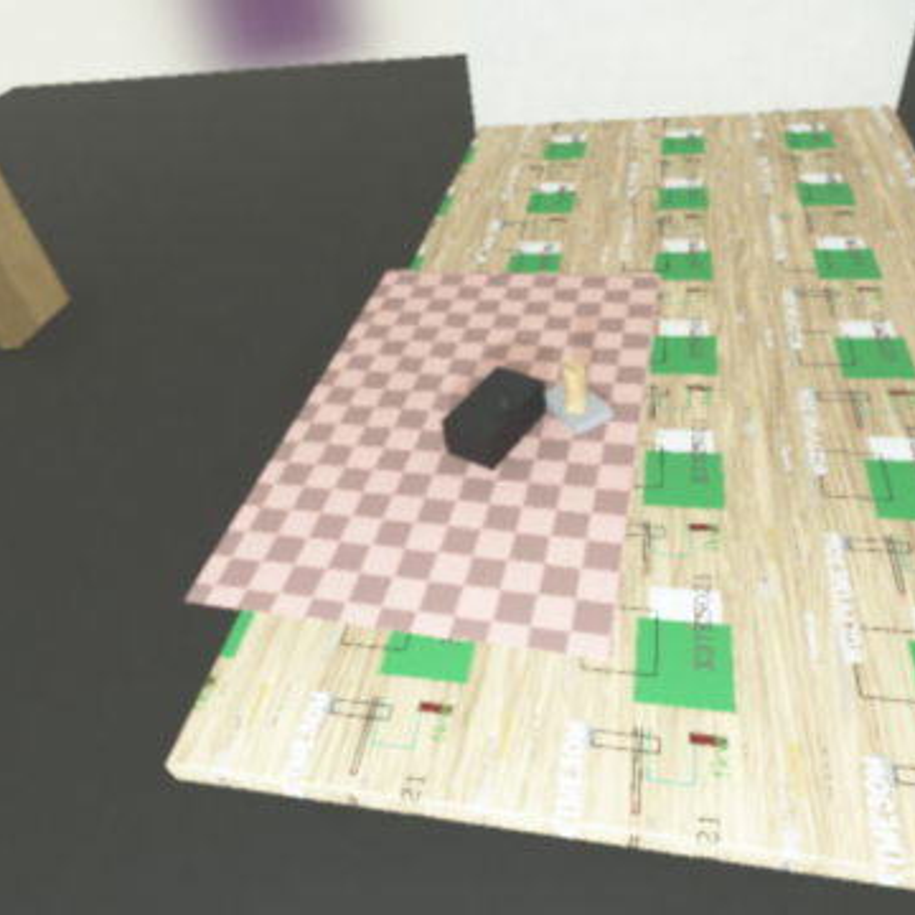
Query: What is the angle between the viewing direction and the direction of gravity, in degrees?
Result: About 48 degrees
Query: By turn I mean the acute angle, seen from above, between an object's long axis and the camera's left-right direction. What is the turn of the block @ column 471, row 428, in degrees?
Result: About 54 degrees
